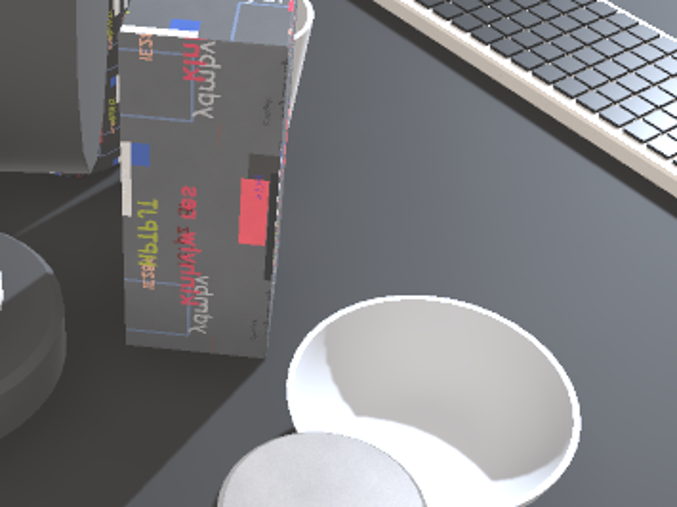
camera-to-bowl at (441, 401) distance = 60.3 cm
depth at the box at (205, 147) = 53.4 cm
the keyboard at (609, 77) or the surface at (182, 267) farther away = the keyboard at (609, 77)
extra camera distance the surface at (674, 185) compared to the surface at (168, 4) = 22.7 cm
depth reading for the surface at (607, 151) = 77.4 cm
